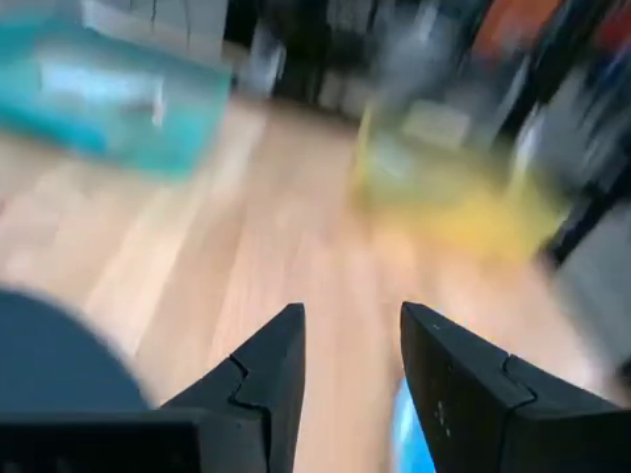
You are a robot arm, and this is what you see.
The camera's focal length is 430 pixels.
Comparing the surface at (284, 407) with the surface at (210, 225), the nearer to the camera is the surface at (284, 407).
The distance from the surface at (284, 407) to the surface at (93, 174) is 16 inches.
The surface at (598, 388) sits 16 inches from the camera.
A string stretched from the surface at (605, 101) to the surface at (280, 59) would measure 25 inches.
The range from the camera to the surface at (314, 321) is 14 inches.
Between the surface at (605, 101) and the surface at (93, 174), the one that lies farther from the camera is the surface at (605, 101).
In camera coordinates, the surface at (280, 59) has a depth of 26 inches.
